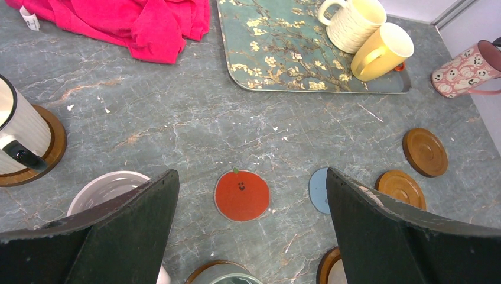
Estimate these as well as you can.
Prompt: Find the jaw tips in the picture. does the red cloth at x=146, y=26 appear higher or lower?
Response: Higher.

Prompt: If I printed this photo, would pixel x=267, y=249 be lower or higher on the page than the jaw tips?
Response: Lower.

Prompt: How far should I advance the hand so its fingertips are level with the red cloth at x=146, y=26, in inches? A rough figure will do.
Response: 12 in.

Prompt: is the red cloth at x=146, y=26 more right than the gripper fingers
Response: No.

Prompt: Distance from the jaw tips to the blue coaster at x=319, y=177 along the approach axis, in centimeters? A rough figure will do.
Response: 15 cm.

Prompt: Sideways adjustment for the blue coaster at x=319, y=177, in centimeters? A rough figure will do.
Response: 12 cm to the right.

